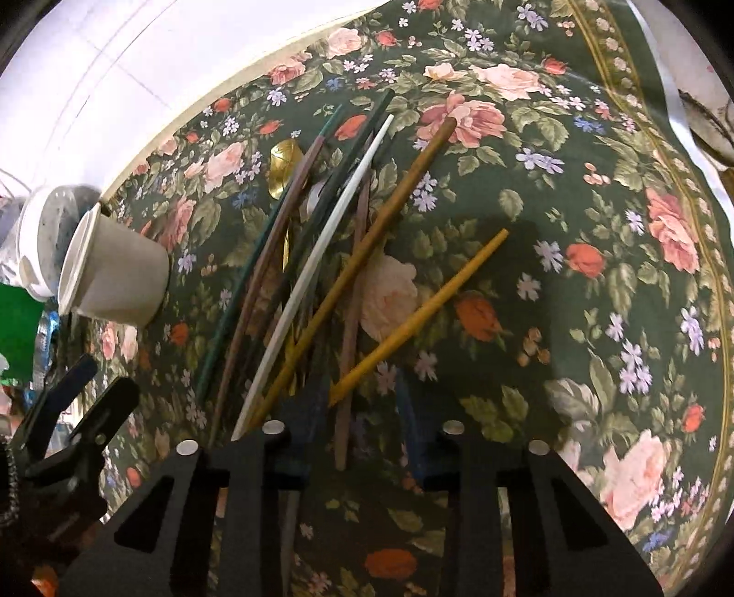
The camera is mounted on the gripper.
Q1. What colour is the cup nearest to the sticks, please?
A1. The cup is white or off-white.

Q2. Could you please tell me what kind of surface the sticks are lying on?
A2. A floral tablecloth

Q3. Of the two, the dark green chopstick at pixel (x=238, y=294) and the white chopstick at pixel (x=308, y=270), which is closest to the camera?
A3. The white chopstick, by the look of it.

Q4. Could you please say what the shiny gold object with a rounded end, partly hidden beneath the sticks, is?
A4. It is a gold-coloured spoon.

